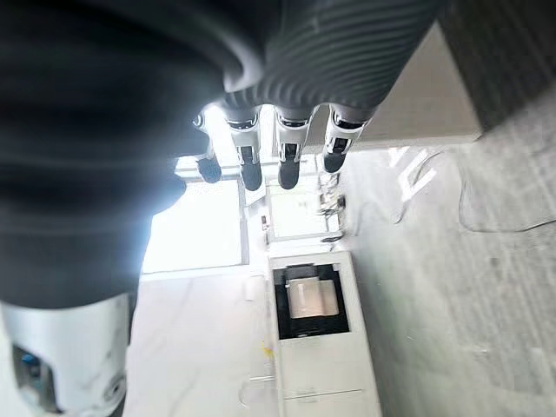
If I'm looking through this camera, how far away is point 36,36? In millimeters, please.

40 millimeters

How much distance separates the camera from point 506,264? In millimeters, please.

868 millimeters

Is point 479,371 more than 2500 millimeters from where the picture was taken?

No

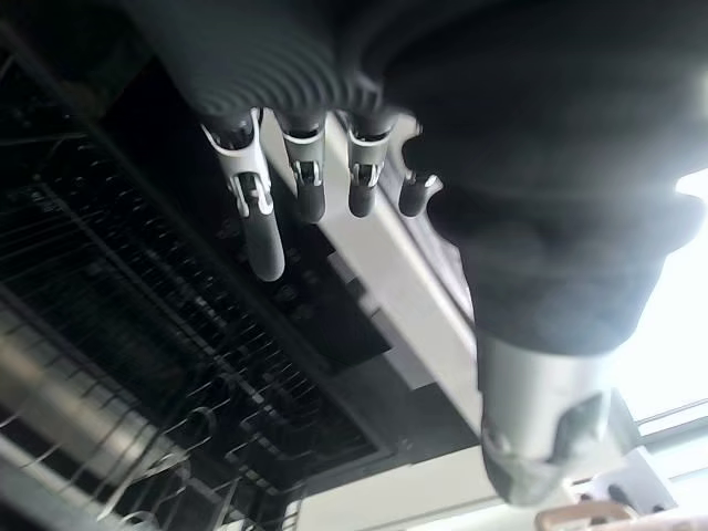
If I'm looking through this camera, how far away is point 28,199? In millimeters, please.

307 millimeters

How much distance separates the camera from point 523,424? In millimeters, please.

91 millimeters

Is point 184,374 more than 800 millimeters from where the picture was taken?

No

